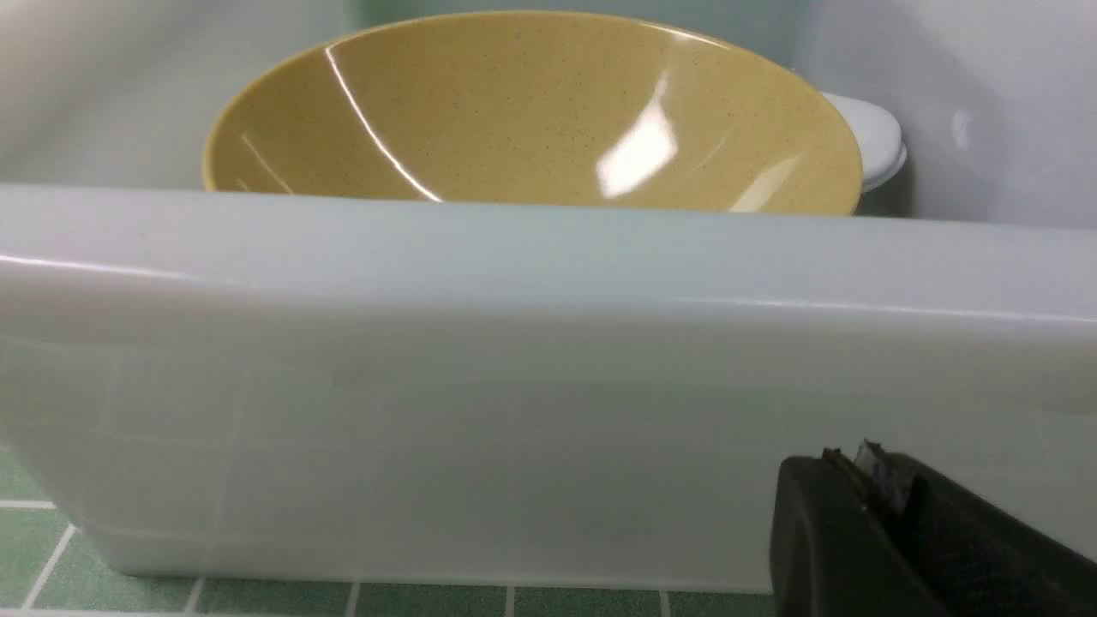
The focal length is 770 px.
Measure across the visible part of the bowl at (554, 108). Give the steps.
True size ≈ 21.8 cm
Edge pixels: (236, 96), (841, 119)
Apparent size = √((841 - 236)² + (119 - 96)²) = 605 px
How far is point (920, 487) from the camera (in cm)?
10.2
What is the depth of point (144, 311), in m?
0.125
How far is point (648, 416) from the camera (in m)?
0.163
